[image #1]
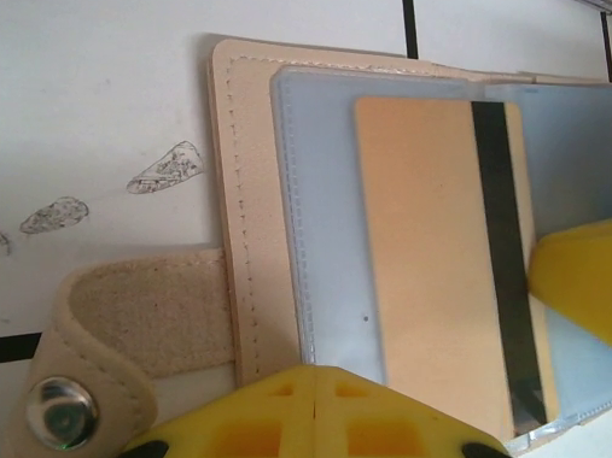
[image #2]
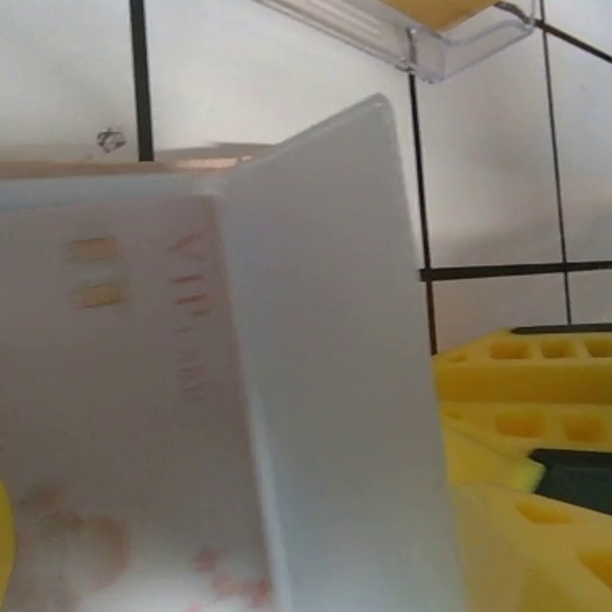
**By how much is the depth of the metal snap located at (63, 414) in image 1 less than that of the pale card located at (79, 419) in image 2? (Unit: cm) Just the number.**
4.9

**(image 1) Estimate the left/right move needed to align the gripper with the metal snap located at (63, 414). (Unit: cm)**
left by 3.3

